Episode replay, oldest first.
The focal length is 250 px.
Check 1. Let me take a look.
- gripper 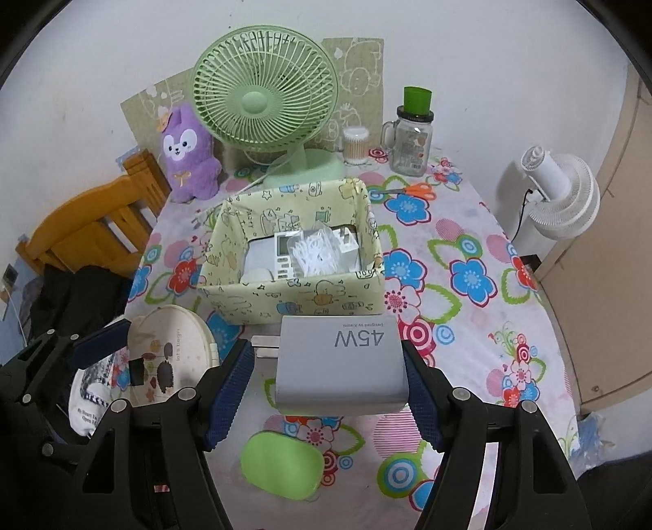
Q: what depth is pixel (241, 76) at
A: 22.7 cm
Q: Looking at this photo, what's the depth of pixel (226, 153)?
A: 52.1 cm
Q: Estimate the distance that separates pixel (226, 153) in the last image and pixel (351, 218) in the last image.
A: 38.5 cm
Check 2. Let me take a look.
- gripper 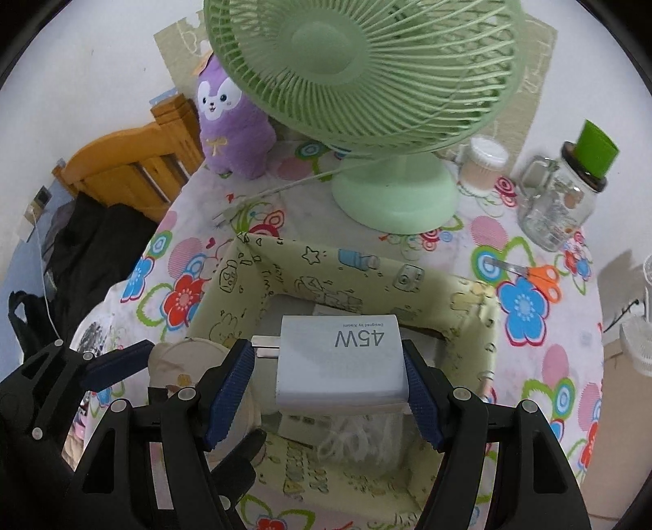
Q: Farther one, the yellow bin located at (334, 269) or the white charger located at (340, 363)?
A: The yellow bin
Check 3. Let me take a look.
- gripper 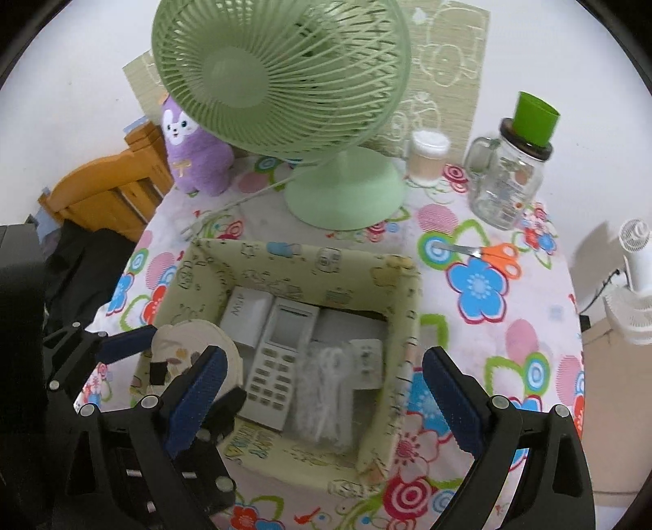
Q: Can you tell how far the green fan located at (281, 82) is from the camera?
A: 12.0 cm
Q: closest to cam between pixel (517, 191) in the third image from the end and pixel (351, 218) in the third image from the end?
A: Pixel (351, 218) in the third image from the end
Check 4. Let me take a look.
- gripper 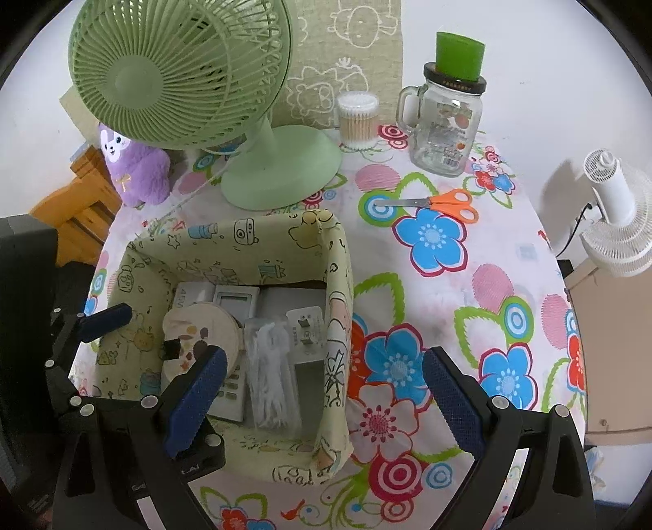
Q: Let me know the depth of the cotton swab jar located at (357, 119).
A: 27.9 cm
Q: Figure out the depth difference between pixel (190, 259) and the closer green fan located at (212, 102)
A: 5.7 cm
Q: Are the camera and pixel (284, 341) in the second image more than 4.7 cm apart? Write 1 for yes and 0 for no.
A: 1
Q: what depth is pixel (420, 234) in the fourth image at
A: 25.3 cm
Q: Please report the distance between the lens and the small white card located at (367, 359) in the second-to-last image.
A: 18.2 cm
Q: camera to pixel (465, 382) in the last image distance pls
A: 7.9 cm
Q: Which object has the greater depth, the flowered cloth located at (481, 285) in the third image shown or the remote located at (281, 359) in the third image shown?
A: The flowered cloth
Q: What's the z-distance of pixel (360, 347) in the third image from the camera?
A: 18.6 cm
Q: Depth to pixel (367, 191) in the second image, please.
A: 29.2 cm
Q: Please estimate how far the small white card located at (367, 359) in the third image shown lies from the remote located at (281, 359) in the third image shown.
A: 7.8 cm
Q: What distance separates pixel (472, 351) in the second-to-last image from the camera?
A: 21.9 cm
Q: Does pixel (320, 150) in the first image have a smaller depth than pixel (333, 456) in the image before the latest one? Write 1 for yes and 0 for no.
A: 0
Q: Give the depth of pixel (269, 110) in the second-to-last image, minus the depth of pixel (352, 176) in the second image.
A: -16.0 cm
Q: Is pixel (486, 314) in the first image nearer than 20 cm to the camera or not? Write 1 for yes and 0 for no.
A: 0
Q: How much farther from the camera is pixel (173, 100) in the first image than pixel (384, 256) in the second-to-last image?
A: 20.5 cm
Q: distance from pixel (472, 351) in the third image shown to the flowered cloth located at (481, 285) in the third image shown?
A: 7.9 cm
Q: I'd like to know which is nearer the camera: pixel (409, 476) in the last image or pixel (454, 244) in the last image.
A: Pixel (409, 476) in the last image
